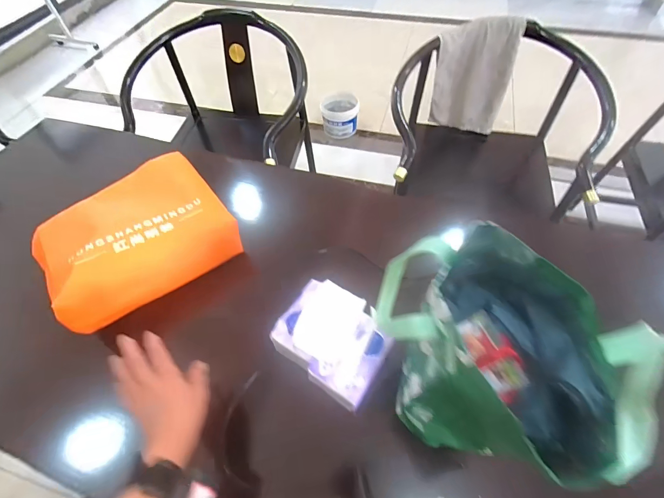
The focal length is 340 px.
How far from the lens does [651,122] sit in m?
1.295

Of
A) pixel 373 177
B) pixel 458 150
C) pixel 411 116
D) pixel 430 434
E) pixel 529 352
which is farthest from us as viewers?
pixel 373 177

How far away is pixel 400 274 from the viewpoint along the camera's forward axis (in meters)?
0.455

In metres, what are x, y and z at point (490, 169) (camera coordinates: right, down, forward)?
(0.730, -0.365, 1.579)

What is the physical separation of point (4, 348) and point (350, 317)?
1.882m

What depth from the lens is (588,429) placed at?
30.7 cm

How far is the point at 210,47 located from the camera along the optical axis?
7.898 ft

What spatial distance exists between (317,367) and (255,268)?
6.804 ft

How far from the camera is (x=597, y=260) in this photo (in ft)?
5.138

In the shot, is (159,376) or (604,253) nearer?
(159,376)

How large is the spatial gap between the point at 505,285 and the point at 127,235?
608 millimetres

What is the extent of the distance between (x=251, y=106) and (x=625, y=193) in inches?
59.55

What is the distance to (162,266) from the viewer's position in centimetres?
60.9

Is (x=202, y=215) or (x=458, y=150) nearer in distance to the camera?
(x=202, y=215)

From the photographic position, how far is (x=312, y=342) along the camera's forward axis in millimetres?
549

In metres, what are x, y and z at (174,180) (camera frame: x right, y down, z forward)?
(-0.320, -0.139, 0.698)

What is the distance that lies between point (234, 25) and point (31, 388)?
6.212 ft

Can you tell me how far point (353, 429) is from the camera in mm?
1024

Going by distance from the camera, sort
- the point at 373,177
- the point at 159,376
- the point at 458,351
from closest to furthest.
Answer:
the point at 458,351, the point at 159,376, the point at 373,177

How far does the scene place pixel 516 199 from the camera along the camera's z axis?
1605 mm

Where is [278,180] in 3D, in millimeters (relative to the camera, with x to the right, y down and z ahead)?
(-352, -449, 2251)

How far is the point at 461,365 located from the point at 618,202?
1435mm
